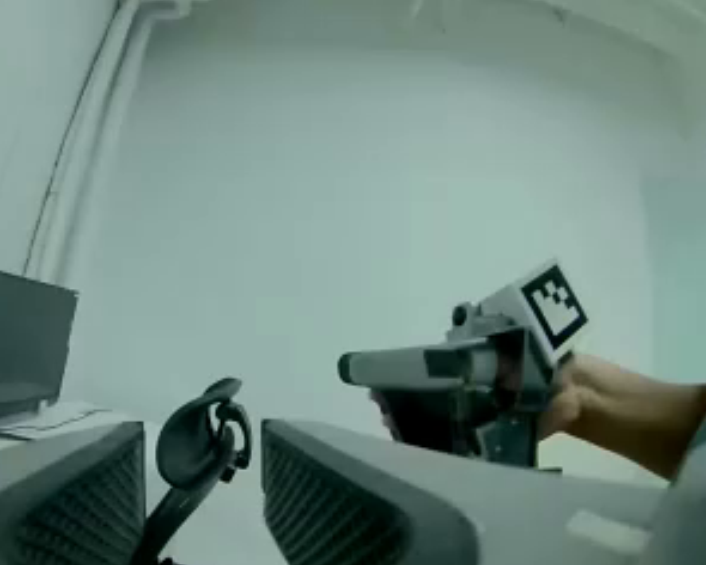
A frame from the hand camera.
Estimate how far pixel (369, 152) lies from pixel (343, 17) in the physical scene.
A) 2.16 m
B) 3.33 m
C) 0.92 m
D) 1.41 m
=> C
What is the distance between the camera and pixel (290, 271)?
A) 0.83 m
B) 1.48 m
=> B
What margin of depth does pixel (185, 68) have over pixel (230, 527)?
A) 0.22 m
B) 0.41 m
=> B
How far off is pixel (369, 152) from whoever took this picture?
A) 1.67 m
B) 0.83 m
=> A
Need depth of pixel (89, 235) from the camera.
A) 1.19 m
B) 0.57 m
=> A
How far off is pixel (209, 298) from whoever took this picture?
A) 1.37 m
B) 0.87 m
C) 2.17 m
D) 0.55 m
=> A
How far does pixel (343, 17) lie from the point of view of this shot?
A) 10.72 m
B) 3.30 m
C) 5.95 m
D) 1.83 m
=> D
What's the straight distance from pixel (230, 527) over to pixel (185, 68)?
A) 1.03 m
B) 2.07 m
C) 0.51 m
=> B
